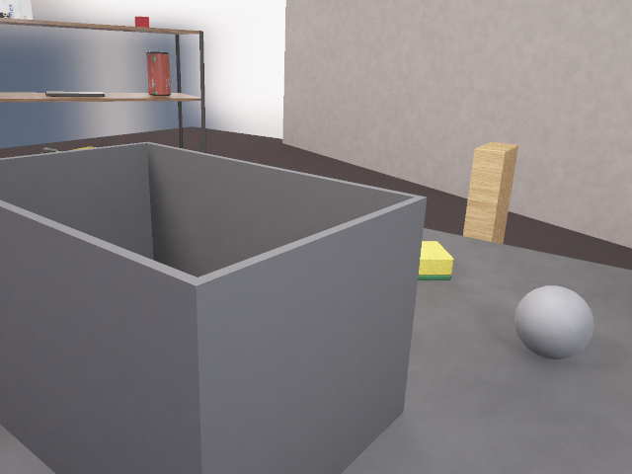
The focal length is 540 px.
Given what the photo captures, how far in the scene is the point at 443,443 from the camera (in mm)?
382

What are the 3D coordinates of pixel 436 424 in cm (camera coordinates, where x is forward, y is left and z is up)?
(40.3, -9.0, -14.0)

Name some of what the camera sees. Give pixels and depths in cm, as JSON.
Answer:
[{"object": "ball", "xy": [554, 322], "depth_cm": 46.7}]

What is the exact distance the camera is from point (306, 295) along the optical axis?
0.892 ft

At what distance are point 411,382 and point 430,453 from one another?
8.6cm

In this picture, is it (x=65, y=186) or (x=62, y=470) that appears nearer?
(x=62, y=470)

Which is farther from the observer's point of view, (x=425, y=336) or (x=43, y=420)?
(x=425, y=336)

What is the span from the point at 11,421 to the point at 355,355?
24.0 cm

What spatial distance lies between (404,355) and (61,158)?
0.326 metres

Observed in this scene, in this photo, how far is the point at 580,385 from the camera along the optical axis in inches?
18.11

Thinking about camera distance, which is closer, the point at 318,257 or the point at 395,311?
the point at 318,257

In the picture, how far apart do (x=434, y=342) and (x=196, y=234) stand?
0.251 metres

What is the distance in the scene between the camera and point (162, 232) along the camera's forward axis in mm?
540

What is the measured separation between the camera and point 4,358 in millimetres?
349

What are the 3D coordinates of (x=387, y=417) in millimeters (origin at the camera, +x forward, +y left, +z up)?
(392, -52, -131)

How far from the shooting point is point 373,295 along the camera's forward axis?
0.331 meters

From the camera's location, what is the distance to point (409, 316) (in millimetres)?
383

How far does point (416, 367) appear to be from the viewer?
18.73 inches
